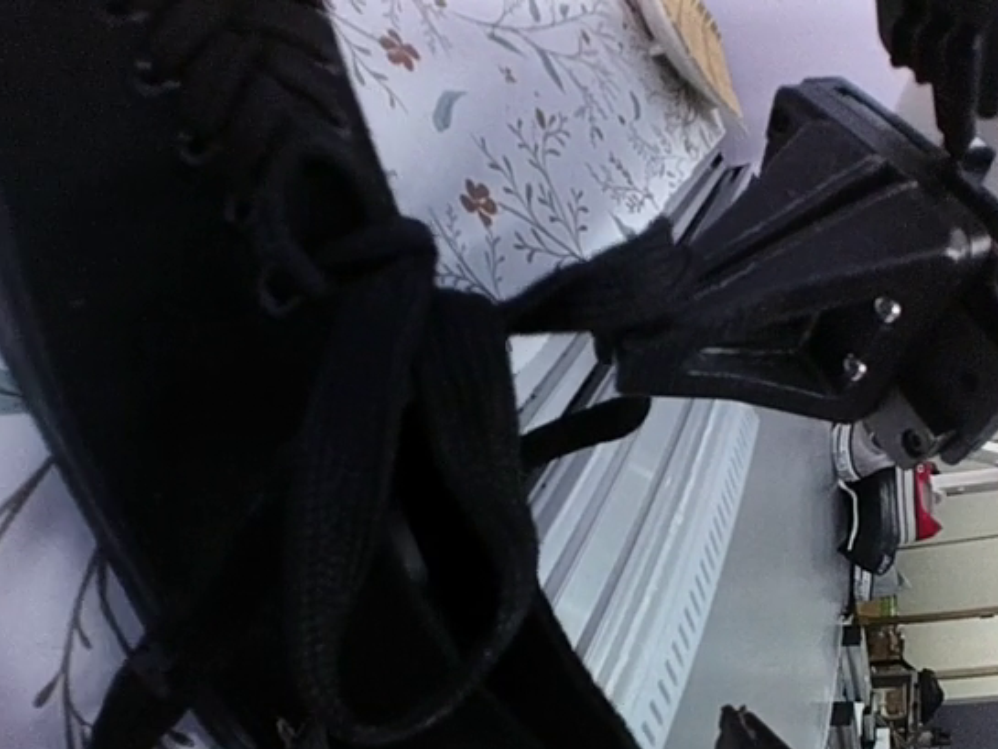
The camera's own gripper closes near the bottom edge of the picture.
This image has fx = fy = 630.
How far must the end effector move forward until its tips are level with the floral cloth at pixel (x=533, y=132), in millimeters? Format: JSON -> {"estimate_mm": 220}
